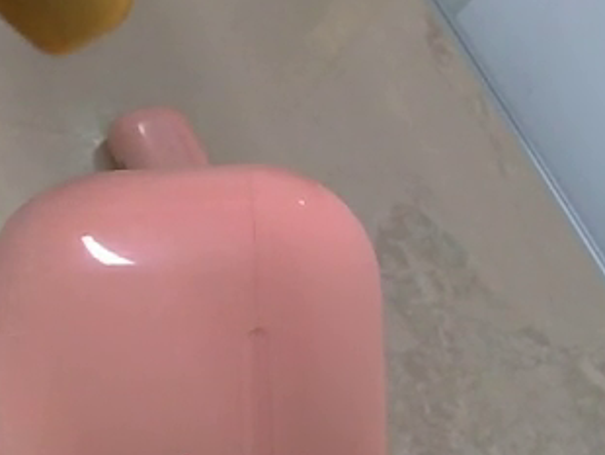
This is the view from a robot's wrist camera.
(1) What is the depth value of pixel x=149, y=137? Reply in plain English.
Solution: It's about 373mm away.
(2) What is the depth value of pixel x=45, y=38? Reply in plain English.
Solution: Estimated at 110mm.
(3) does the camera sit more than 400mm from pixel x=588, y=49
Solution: yes
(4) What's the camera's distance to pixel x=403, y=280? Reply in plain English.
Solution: Estimated at 449mm.
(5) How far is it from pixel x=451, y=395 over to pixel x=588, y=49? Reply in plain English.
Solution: About 358mm.
